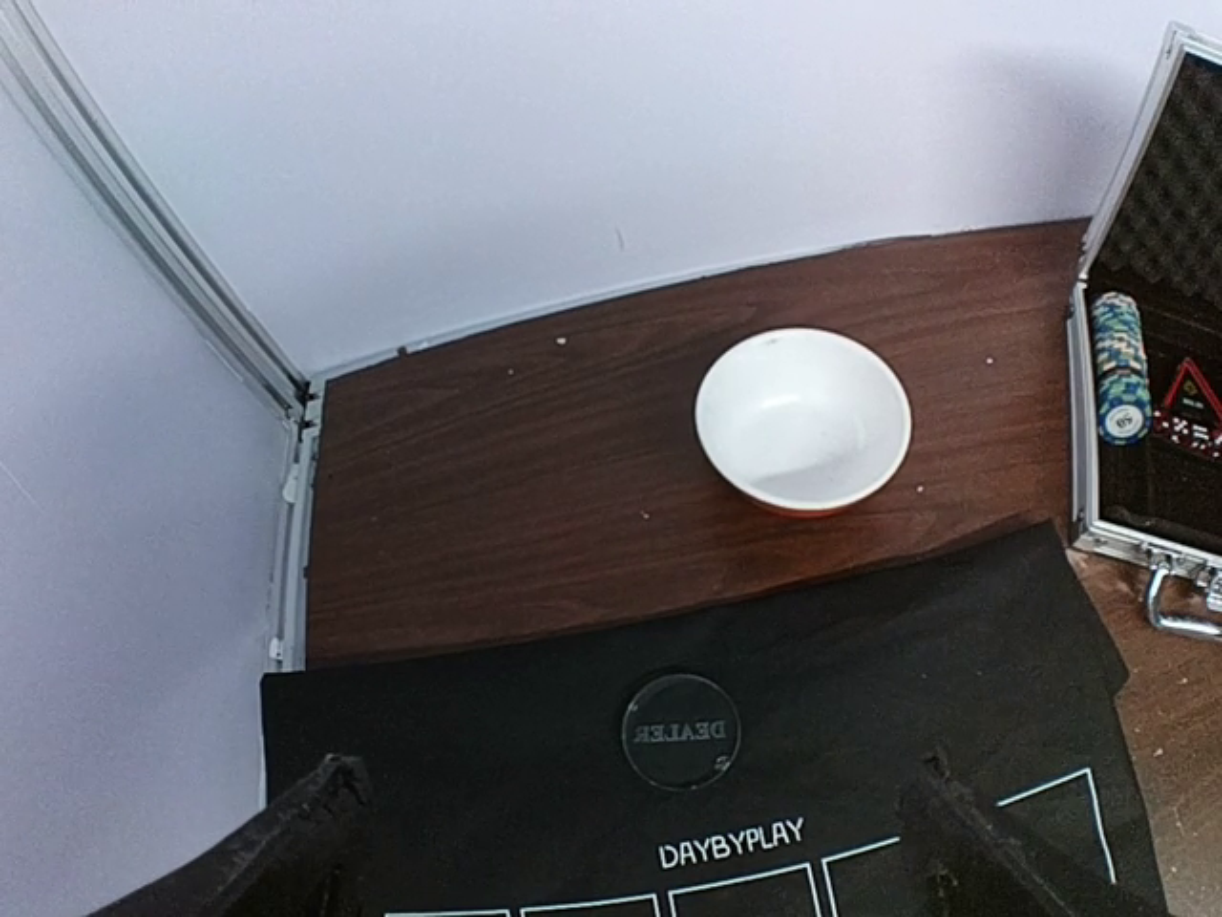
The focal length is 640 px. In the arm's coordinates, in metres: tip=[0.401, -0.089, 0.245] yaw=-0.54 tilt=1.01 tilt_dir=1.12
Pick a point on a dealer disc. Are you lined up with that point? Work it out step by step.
Dealer disc: at (682, 730)
Spot straight below the gripper: (711, 828)
Offset right in the image: about -0.013 m
Offset up in the image: about 0.051 m
Image right, in the arm's axes = (cos(yaw), sin(yaw)) = (cos(-0.54), sin(-0.54)) = (0.858, -0.514)
Image up, in the arm's axes = (-sin(yaw), cos(yaw)) = (0.514, 0.858)
Move = offset right * image right + offset up * image up = -0.013 * (0.858, -0.514) + 0.051 * (0.514, 0.858) = (0.015, 0.050) m
Goal = tip + move = (0.401, -0.089) + (0.015, 0.050) = (0.416, -0.039) m
Length of the move = sqrt(0.015^2 + 0.050^2) = 0.052 m
Lined up (within 0.02 m)? 0.052 >= 0.02, so no
